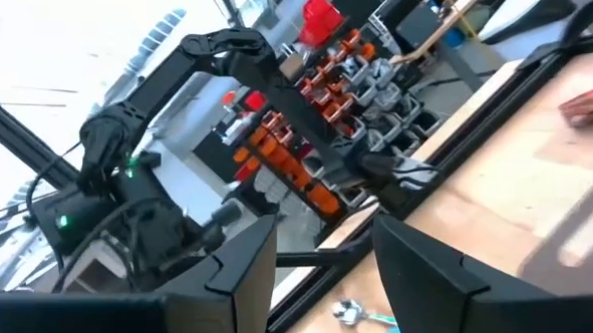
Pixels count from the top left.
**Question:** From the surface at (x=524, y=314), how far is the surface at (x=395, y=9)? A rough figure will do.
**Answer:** Around 231cm.

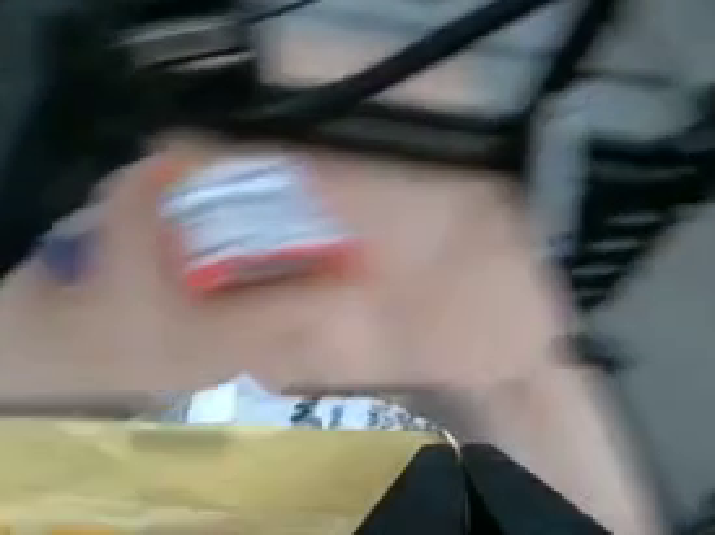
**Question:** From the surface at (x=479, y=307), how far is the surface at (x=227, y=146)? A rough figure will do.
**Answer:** Around 25cm.

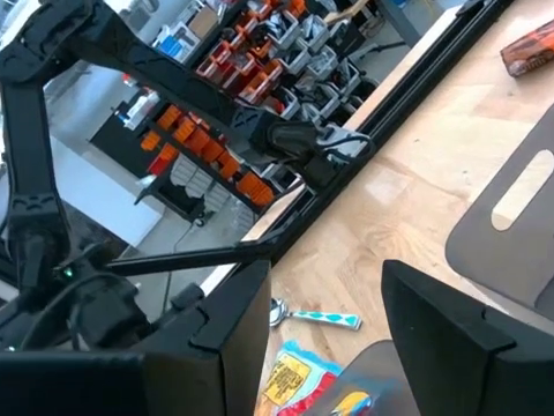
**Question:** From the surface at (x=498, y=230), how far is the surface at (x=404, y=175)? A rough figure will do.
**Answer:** Around 23cm.

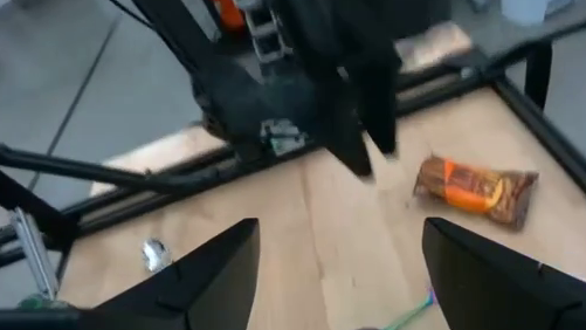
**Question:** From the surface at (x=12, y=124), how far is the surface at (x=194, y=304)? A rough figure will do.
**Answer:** Around 396cm.

